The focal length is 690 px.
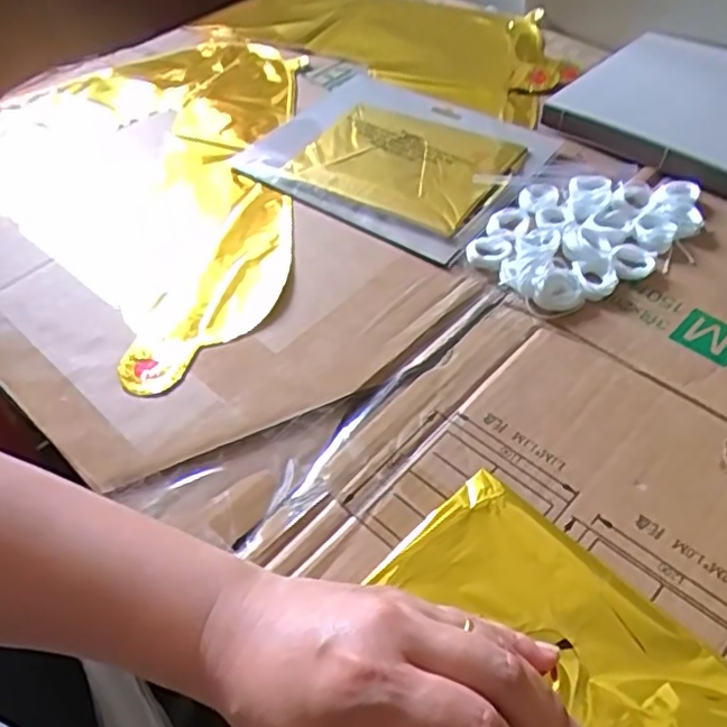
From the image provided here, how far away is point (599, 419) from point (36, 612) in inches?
10.78

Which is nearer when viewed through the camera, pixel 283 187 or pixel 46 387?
pixel 46 387

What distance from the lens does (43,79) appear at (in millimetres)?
662

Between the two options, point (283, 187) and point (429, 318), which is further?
point (283, 187)

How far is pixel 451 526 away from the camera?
31.6cm

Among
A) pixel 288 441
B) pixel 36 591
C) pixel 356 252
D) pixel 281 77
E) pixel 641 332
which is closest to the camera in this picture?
pixel 36 591

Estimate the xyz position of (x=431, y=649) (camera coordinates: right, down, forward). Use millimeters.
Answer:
(23, 95, 228)

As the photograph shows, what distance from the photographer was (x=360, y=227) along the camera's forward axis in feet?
1.560

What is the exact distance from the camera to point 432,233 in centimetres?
46.2

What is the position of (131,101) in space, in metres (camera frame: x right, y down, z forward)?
(-0.213, -0.240, 0.629)

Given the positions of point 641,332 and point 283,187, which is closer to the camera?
point 641,332

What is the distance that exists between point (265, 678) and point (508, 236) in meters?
0.324

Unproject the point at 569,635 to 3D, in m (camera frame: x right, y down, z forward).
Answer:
(0.085, 0.112, 0.283)

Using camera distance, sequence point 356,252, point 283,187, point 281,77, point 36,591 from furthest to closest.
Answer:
point 281,77 → point 283,187 → point 356,252 → point 36,591

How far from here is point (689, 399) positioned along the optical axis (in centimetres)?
36.5

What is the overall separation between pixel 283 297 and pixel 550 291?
16.3 centimetres

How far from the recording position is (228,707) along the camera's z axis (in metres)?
0.243

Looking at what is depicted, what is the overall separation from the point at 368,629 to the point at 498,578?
92 mm

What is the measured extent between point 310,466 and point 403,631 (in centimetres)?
13.5

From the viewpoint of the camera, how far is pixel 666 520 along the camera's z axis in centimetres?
32.1

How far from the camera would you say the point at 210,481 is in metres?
0.350

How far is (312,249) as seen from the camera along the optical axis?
1.544 feet

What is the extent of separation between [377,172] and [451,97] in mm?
149
